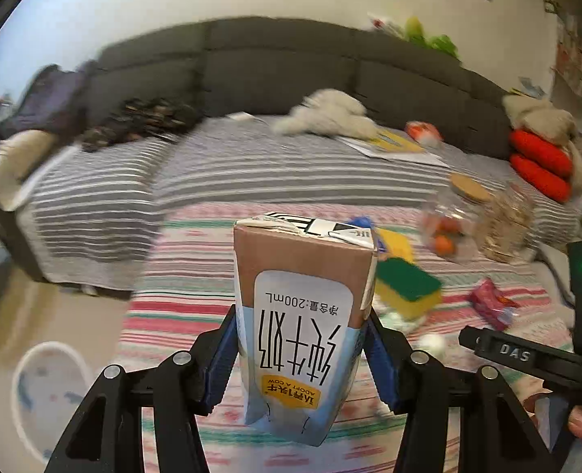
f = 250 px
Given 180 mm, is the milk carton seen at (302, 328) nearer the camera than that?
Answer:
yes
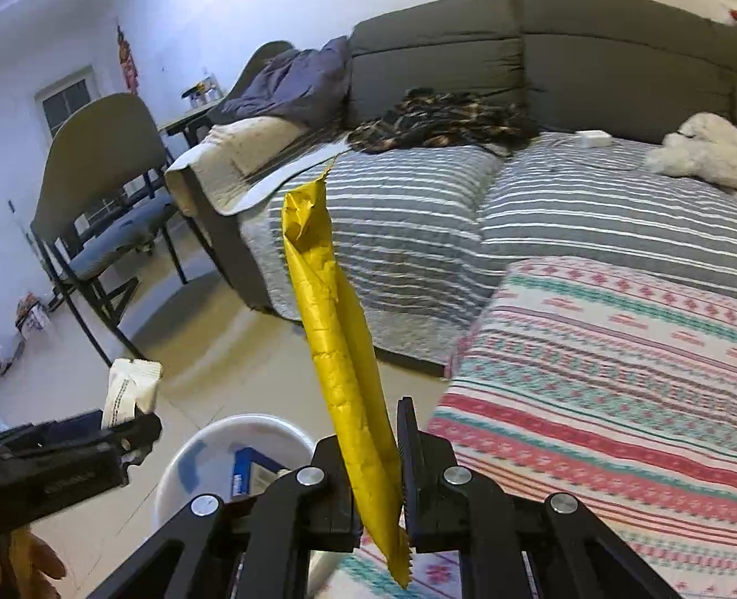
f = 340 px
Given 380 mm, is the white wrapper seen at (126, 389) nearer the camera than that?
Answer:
yes
